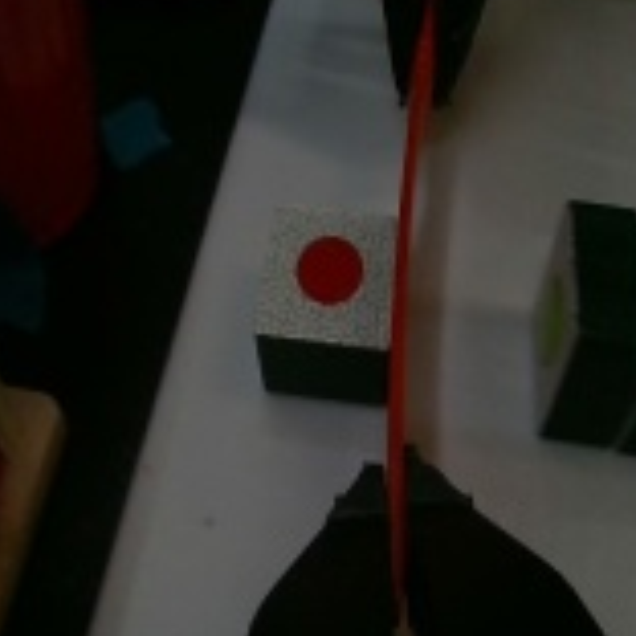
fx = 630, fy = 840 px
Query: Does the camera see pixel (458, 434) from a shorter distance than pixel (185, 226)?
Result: yes
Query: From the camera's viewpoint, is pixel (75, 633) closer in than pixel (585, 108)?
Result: yes
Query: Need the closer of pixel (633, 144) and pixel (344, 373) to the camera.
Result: That would be pixel (344, 373).
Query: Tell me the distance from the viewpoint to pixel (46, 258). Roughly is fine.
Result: 0.22 m from the camera.
